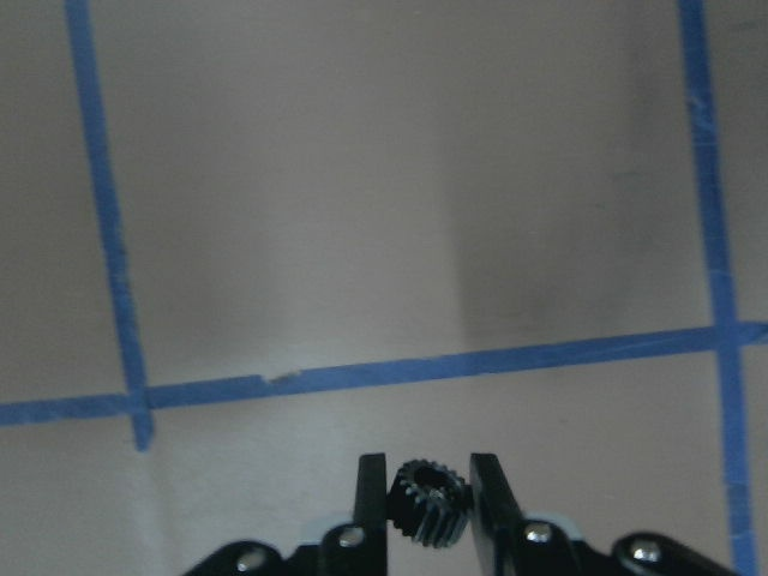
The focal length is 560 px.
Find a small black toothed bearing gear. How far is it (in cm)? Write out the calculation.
Pixel: (427, 501)
Opposite edges: (412, 541), (445, 467)
Size in pixels = sqrt((445 - 412)^2 + (541 - 467)^2) = 81 px
Physical size: about 2.1 cm
Depth = focal length * physical size / size in pixels = 560 * 2.1 / 81 = 14.5 cm
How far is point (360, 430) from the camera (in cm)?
23.7
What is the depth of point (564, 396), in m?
0.231
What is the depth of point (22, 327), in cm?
24.0
